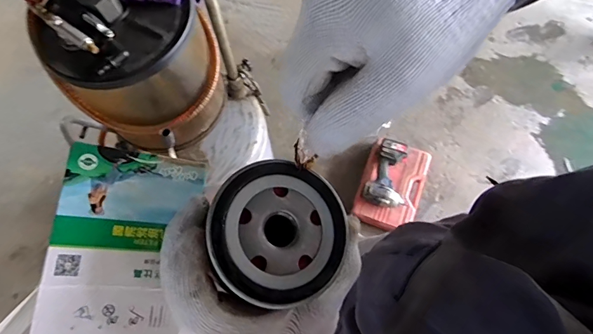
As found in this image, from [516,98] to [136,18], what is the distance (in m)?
1.805

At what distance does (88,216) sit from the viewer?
0.700 feet

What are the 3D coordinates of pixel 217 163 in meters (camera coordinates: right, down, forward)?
(-0.190, -0.008, 0.922)

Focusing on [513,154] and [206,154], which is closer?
[206,154]

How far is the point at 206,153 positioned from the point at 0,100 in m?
1.442

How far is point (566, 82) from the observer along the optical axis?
1.859 m

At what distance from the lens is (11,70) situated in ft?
5.952

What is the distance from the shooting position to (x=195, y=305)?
0.184 meters

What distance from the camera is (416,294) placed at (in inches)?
12.81

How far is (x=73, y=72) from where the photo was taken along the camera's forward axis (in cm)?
57.7

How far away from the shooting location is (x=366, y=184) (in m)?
1.515

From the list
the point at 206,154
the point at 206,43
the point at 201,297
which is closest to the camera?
the point at 201,297

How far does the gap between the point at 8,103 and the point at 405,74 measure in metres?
2.097

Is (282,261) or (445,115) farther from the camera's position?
(445,115)

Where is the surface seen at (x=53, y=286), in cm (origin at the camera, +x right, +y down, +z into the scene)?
(-12.5, 6.1, 19.7)

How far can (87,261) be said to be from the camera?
0.207 meters

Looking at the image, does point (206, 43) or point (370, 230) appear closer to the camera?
point (206, 43)

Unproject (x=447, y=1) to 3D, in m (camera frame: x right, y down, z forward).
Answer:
(0.064, -0.071, 0.164)

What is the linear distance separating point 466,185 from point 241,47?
51.45 inches

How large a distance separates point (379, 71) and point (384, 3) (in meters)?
0.028

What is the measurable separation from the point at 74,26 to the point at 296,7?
6.034ft

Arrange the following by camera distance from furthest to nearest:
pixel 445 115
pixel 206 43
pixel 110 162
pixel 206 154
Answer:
1. pixel 445 115
2. pixel 206 154
3. pixel 206 43
4. pixel 110 162

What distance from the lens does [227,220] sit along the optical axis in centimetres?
19.5
